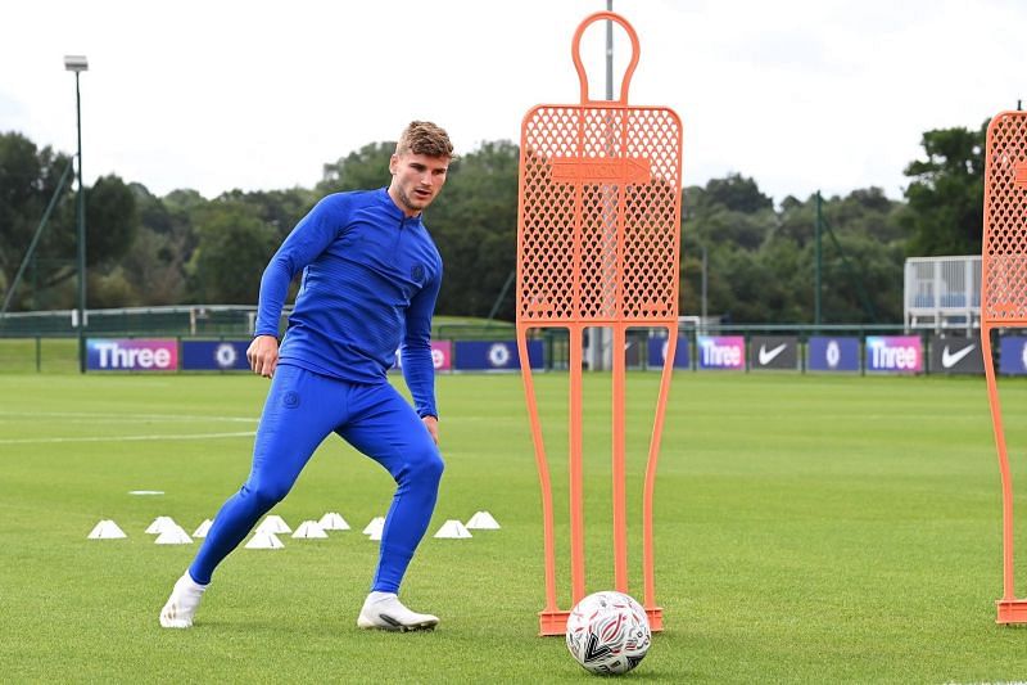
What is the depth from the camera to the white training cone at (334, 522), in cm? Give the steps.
Opposite edges: (318, 522), (348, 523)
Physical size across the line of sight ≈ 20.1 cm
Size in pixels = √((348 − 318)² + (523 − 522)²) = 30 px
Focal length ≈ 1880 px
Depth = focal length × physical size ÷ size in pixels = 1880 × 20.1 ÷ 30 = 1259.6 cm
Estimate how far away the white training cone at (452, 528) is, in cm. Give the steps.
Opposite edges: (433, 536), (472, 536)
Physical size across the line of sight ≈ 25.1 cm
Size in pixels = 472 − 433 = 39 px
Depth = focal length × physical size ÷ size in pixels = 1880 × 25.1 ÷ 39 = 1209.9 cm
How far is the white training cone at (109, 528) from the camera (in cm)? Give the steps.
Opposite edges: (87, 536), (126, 535)
Physical size across the line of sight ≈ 25.7 cm
Size in pixels = √((126 − 87)² + (536 − 535)²) = 39 px
Depth = focal length × physical size ÷ size in pixels = 1880 × 25.7 ÷ 39 = 1238.9 cm
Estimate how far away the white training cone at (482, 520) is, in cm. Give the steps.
Opposite edges: (465, 525), (499, 525)
Physical size across the line of sight ≈ 23.6 cm
Size in pixels = 499 − 465 = 34 px
Depth = focal length × physical size ÷ size in pixels = 1880 × 23.6 ÷ 34 = 1304.9 cm
